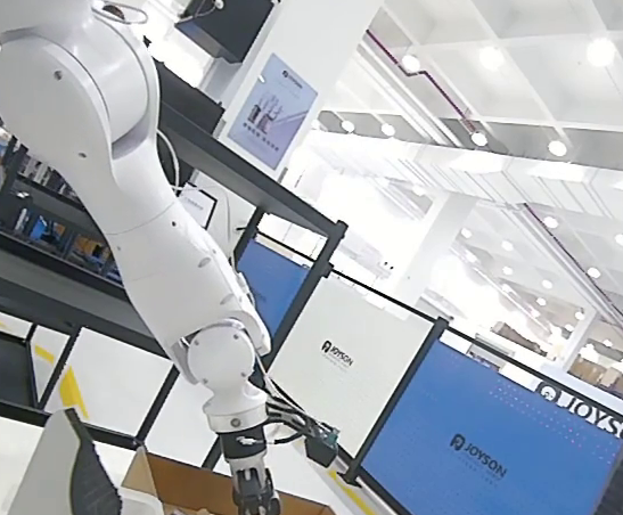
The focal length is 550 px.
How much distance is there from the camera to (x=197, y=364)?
0.618 m

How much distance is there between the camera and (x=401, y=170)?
654.6 cm

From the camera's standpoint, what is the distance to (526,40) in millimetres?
4375

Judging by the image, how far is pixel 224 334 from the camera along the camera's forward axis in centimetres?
61.4

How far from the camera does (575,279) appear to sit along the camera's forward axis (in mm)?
6050

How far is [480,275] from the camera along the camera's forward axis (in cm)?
649.2

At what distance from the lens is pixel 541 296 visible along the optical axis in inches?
247.72

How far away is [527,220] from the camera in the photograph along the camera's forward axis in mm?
6121
